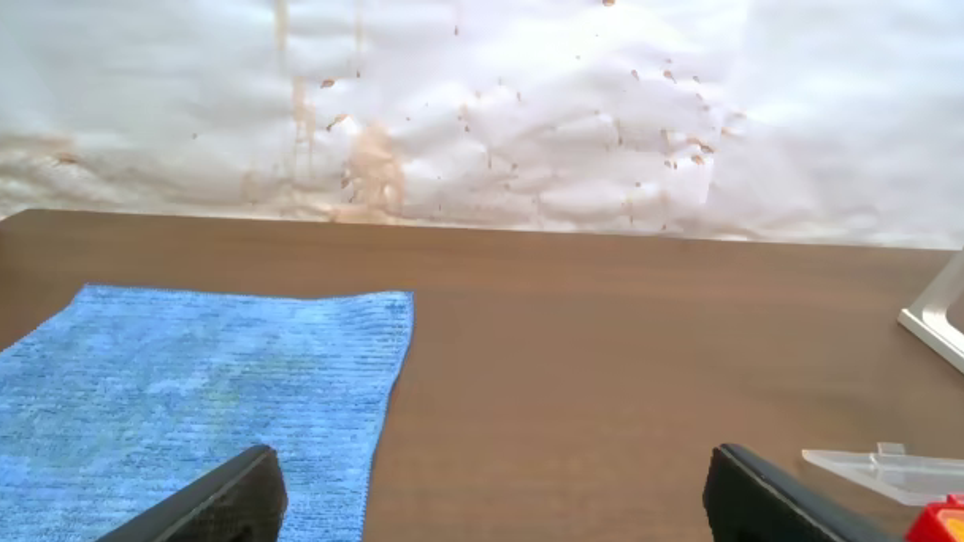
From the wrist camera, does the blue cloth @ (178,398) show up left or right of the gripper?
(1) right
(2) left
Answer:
2
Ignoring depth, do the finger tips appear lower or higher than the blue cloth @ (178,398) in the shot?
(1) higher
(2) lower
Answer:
2
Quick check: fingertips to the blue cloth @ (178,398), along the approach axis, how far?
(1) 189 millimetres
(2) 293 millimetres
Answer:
1
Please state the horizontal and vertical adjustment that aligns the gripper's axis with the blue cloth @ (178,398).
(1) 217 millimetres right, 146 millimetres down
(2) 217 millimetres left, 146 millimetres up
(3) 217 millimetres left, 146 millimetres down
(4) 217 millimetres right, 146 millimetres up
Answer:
3
